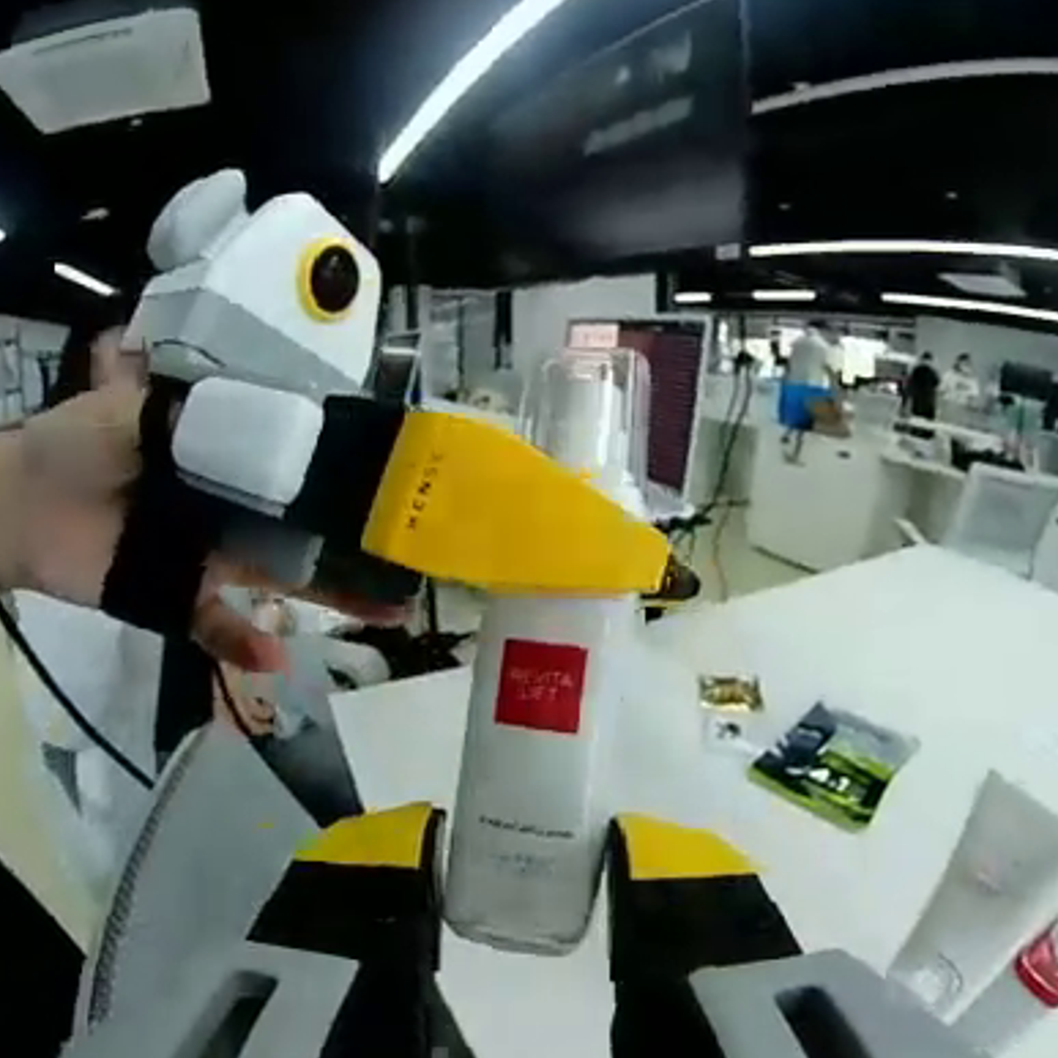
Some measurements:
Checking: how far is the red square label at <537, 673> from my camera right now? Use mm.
96 mm
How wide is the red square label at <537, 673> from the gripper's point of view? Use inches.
0.6 in
